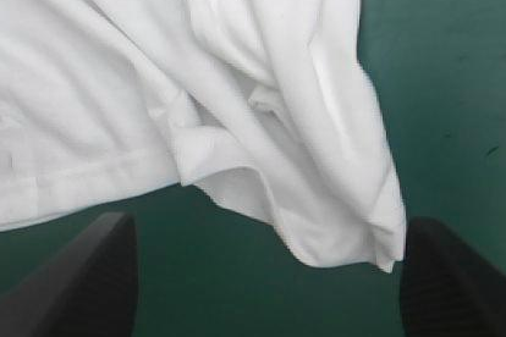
Straight-line range from the fingertips to the cloth at pixel (x=115, y=17): 20.4cm.
